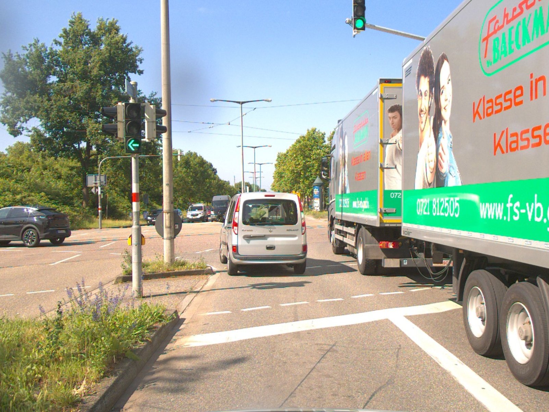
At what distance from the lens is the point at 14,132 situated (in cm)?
5681

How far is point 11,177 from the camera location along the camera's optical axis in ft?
150

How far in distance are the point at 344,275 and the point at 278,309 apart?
415 centimetres

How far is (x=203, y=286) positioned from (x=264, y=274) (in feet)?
6.54

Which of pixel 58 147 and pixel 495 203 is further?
pixel 58 147

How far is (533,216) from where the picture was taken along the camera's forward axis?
4551mm

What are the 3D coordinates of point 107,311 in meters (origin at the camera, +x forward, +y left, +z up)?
(5.64, 1.69, -1.02)

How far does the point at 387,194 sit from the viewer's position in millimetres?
10080

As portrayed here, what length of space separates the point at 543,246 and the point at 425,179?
3257 millimetres

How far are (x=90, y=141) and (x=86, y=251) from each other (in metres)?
41.9

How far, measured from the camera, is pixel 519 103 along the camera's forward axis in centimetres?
477

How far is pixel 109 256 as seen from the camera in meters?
18.3

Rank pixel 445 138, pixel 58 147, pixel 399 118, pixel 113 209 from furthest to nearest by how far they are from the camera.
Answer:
1. pixel 113 209
2. pixel 58 147
3. pixel 399 118
4. pixel 445 138

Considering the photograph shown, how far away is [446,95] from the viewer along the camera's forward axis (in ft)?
21.9

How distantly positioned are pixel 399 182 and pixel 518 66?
536cm

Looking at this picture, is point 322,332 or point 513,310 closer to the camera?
point 513,310

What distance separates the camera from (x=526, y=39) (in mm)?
4536

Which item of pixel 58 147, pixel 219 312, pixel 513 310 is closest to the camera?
pixel 513 310

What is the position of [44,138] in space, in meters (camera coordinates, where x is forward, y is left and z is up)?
(61.77, 25.42, 7.14)

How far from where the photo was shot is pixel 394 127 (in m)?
10.1

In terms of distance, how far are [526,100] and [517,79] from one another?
0.36 metres

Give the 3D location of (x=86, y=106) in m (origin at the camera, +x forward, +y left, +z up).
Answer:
(56.27, 18.98, 9.60)

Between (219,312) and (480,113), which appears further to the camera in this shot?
(219,312)
